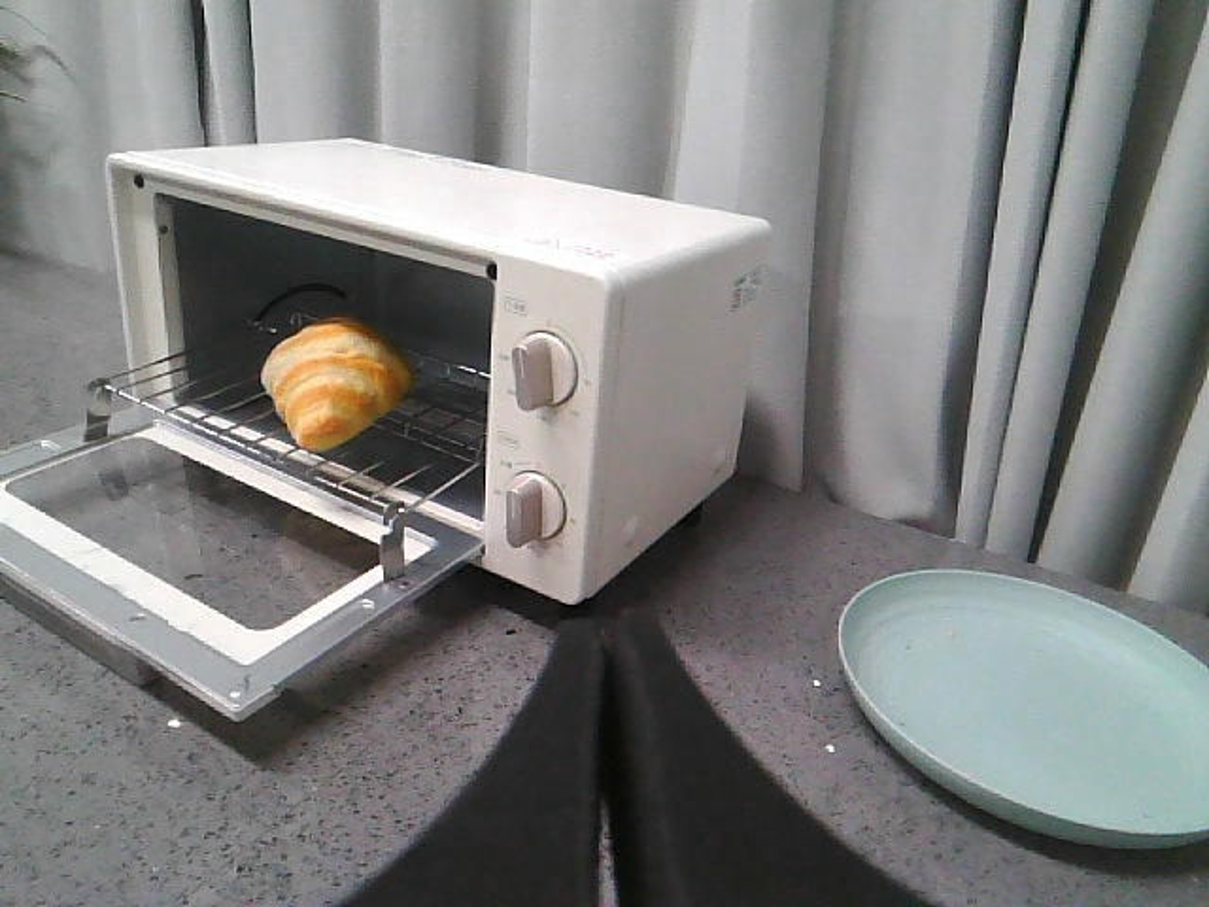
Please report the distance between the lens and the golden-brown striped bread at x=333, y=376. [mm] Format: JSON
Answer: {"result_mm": 523}
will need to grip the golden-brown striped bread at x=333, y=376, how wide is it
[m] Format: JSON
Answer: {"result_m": 0.076}
